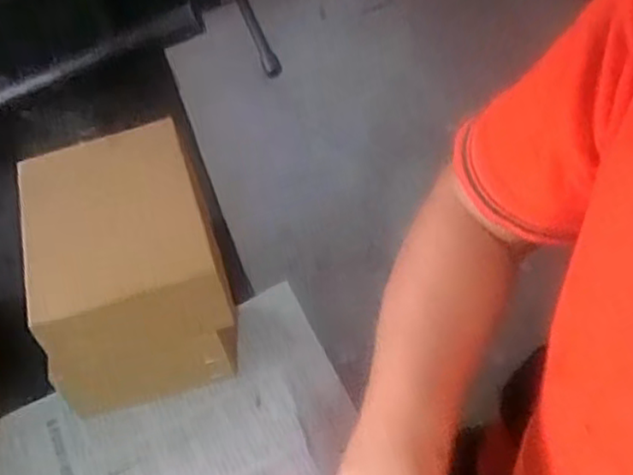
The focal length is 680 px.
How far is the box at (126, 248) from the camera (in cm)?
49.5
